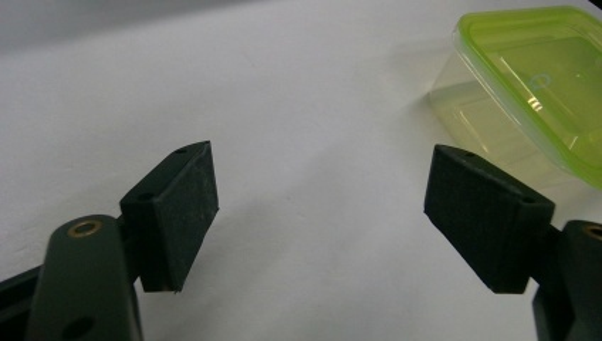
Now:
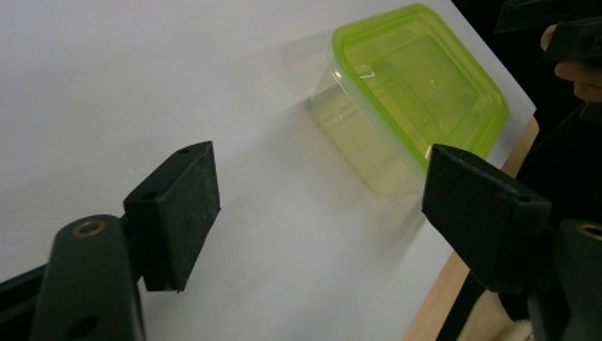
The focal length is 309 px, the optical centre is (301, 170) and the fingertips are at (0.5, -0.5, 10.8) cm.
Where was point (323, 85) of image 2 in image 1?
[444, 78]
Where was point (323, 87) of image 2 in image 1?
[444, 79]
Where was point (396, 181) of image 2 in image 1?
[534, 173]
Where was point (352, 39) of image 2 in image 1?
[482, 26]
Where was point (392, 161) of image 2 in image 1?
[529, 151]
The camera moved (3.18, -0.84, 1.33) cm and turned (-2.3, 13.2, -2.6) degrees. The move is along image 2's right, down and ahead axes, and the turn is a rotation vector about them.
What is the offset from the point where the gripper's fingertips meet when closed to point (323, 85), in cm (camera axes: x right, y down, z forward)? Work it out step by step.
In image 1: (444, 78)
Lens distortion: small
Corrected for the turn = (444, 78) rotated by (2.3, -13.2, 2.6) degrees = (370, 76)
Parallax in x = 370 - 323 = 47 px
Pixels from centre = 370 - 301 = 69 px
Depth = (focal length * move right - pixels from centre * move ahead) / parallax = (309 * 3.18 - 69 * 1.33) / 47 = (982.62 - 91.77) / 47 = 890.85 / 47 = 19.0 cm
Right of the camera = (x - centre x) * depth / focal length = (323 - 301) * 19.0 / 309 = 1.4 cm
Down from the camera = (y - centre y) * depth / focal length = (85 - 170) * 19.0 / 309 = -5.2 cm
Offset = (right, down, depth) - fingertips = (1.4, -5.2, 19.0) - (0.5, -0.5, 10.8) = (0.9, -4.7, 8.2) cm
Would closing now pinch that exact spot? no
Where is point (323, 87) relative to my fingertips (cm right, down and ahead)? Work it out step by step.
In image 1: (444, 79)
Lens distortion: small
Corrected for the turn = (444, 79) rotated by (2.3, -13.2, 2.6) degrees = (370, 77)
Parallax in x = 370 - 323 = 47 px
Pixels from centre = 370 - 301 = 69 px
Depth = (focal length * move right - pixels from centre * move ahead) / parallax = (309 * 3.18 - 69 * 1.33) / 47 = (982.62 - 91.77) / 47 = 890.85 / 47 = 19.0 cm
Right of the camera = (x - centre x) * depth / focal length = (323 - 301) * 19.0 / 309 = 1.4 cm
Down from the camera = (y - centre y) * depth / focal length = (87 - 170) * 19.0 / 309 = -5.1 cm
Offset = (right, down, depth) - fingertips = (1.4, -5.1, 19.0) - (0.5, -0.5, 10.8) = (0.9, -4.6, 8.2) cm
Would closing now pinch that exact spot? no
